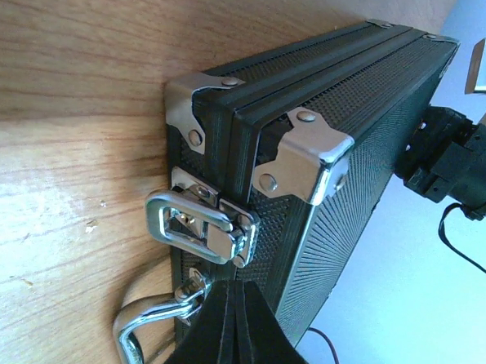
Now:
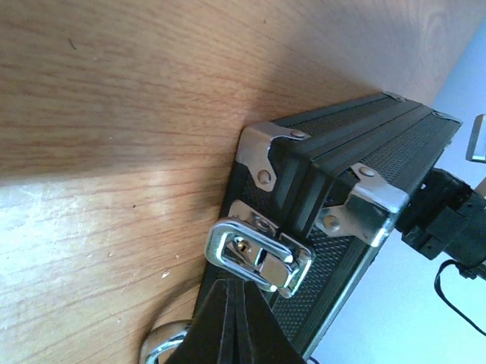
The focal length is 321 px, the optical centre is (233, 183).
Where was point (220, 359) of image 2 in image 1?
on the gripper
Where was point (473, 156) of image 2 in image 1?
[475, 87]
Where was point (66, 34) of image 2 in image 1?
out of view
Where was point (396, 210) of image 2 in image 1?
moved
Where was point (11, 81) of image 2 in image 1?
out of view
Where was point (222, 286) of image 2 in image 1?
on the gripper
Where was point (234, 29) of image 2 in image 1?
out of view
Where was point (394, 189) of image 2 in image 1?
moved
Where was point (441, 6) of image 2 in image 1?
out of view
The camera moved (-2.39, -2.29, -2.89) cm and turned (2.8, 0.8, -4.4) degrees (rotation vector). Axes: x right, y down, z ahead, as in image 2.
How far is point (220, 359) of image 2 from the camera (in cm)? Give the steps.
In image 1: it moves with the camera, so can't triangulate
Estimated depth ≈ 5.8 cm
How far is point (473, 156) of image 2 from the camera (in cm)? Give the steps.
In image 1: (475, 87)
Lens distortion: small
Corrected for the turn = (475, 87) rotated by (-2.8, -0.8, 4.4) degrees = (471, 123)
Disparity in y = 123 - 156 = -33 px
Pixels from centre = 123 - 183 = -60 px
Depth = (focal length · move down - pixels from centre · move ahead) / disparity = (321 · (-2.29) - (-60) · (-2.89)) / (-33) = (-735.09 - 173.4) / (-33) = -908.49 / (-33) = 27.5 cm
